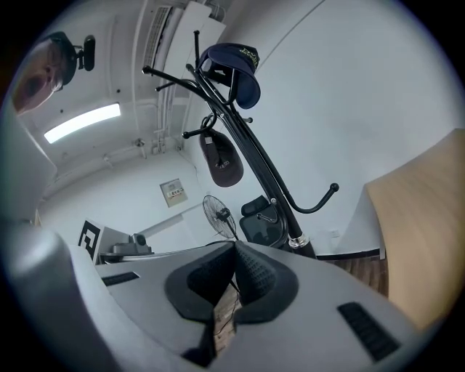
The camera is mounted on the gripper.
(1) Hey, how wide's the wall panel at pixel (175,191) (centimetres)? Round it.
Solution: 48 centimetres.
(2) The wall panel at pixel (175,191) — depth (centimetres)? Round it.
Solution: 235 centimetres.
